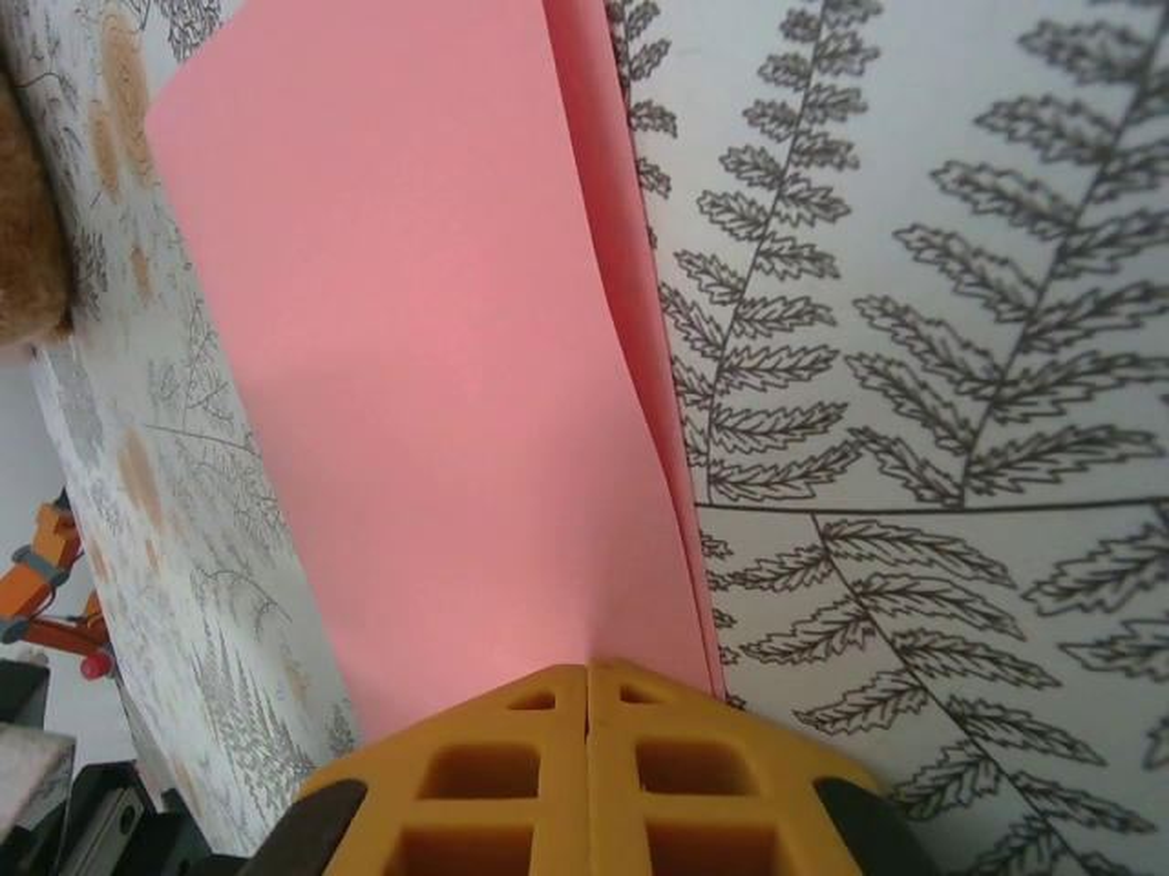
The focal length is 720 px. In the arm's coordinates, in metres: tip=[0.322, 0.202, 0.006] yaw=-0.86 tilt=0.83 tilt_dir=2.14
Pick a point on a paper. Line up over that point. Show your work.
Paper: pixel (421, 329)
Spot straight below the gripper: (600, 692)
Offset right in the image: about -0.037 m
Offset up in the image: about 0.043 m
Image right, in the arm's axes = (cos(yaw), sin(yaw)) = (cos(-0.86), sin(-0.86)) = (0.652, -0.758)
Image up, in the arm's axes = (-sin(yaw), cos(yaw)) = (0.758, 0.652)
Move = offset right * image right + offset up * image up = -0.037 * (0.652, -0.758) + 0.043 * (0.758, 0.652) = (0.008, 0.056) m
New position = tip + move = (0.322, 0.202) + (0.008, 0.056) = (0.330, 0.258) m
Distance to move = sqrt(0.008^2 + 0.056^2) = 0.057 m
Lined up before the move (within 0.02 m)? 0.057 >= 0.02, so no
